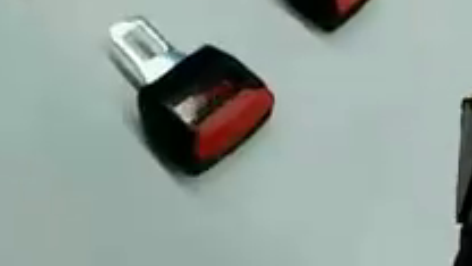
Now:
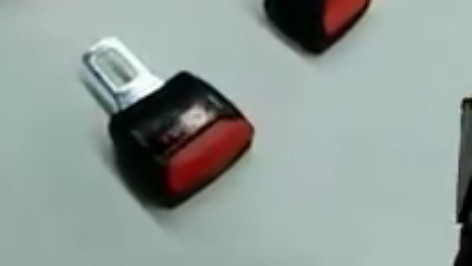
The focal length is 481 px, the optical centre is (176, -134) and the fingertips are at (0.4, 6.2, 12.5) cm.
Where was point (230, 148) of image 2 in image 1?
[253, 116]
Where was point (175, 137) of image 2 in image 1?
[203, 106]
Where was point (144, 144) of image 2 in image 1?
[173, 113]
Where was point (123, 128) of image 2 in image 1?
[153, 99]
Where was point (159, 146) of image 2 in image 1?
[188, 115]
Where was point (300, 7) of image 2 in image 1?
out of view
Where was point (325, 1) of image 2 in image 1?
out of view
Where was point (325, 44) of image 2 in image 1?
[337, 22]
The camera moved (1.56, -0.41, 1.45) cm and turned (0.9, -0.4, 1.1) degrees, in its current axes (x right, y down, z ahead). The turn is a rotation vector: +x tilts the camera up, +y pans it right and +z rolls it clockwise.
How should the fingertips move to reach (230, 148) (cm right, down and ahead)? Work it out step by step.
In image 1: (253, 116)
Lens distortion: too large to triangulate
Estimated depth ≈ 18.0 cm
Right of the camera ≈ 2.3 cm
Down from the camera ≈ 12.1 cm
From the fingertips = (right, down, depth) - fingertips = (2.3, 12.1, 18.0) - (0.4, 6.2, 12.5) = (1.9, 5.9, 5.5) cm
Between the fingers? no
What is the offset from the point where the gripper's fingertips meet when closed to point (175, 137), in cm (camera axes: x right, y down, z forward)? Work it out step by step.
In image 1: (203, 106)
Lens distortion: too large to triangulate
Estimated depth ≈ 17.6 cm
Right of the camera ≈ 0.0 cm
Down from the camera ≈ 11.1 cm
From the fingertips = (right, down, depth) - fingertips = (0.0, 11.1, 17.6) - (0.4, 6.2, 12.5) = (-0.4, 4.9, 5.1) cm
Between the fingers? no
